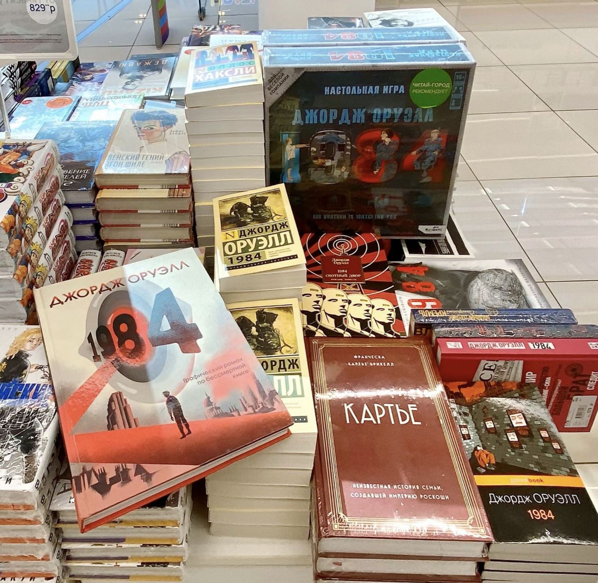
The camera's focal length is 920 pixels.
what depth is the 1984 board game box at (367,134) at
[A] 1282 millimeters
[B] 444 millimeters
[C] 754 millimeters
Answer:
A
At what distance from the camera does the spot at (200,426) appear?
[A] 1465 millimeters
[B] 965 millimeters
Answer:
B
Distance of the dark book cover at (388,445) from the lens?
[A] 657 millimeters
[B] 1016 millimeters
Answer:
B
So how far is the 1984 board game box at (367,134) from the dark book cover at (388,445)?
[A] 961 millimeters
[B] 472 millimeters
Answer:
B
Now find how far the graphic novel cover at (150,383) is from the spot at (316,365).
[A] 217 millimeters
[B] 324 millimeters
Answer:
A
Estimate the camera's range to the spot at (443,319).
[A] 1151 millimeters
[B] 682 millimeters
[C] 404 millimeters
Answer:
A
